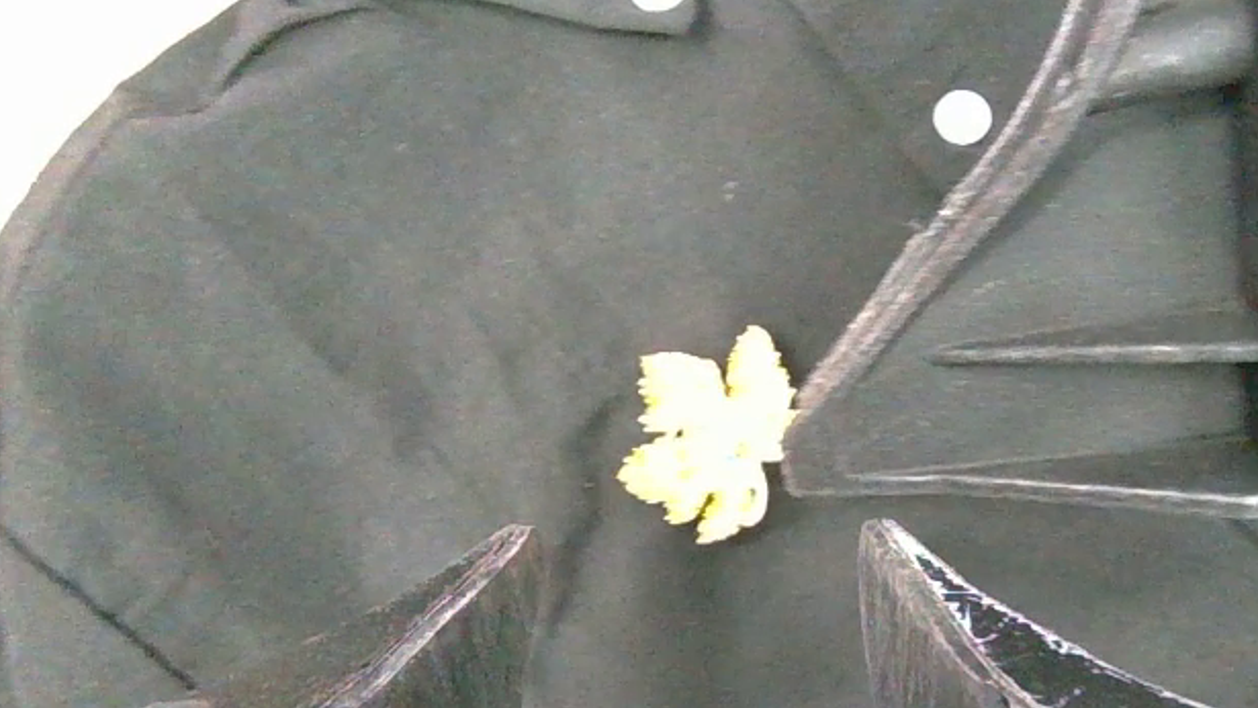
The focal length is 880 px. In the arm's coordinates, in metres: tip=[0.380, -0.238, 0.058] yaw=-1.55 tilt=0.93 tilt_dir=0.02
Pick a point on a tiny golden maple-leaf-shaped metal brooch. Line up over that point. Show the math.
Tiny golden maple-leaf-shaped metal brooch: pixel (719, 416)
Where the gripper would land: (708, 533)
Offset right in the image ≈ 0.001 m
Offset up in the image ≈ 0.023 m
Image right, in the arm's axes = (cos(yaw), sin(yaw)) = (cos(-1.55), sin(-1.55)) = (0.021, -1.000)
Image up, in the arm's axes = (-sin(yaw), cos(yaw)) = (1.000, 0.021)
Move = offset right · image right + offset up · image up = 0.001 · (0.021, -1.000) + 0.023 · (1.000, 0.021) = (0.023, -0.001) m
Goal = tip + move = (0.380, -0.238) + (0.023, -0.001) = (0.403, -0.239) m
Distance to move = √(0.023² + (-0.001)²) = 0.023 m
Lined up already (within 0.02 m)? 0.023 ≥ 0.02, so no
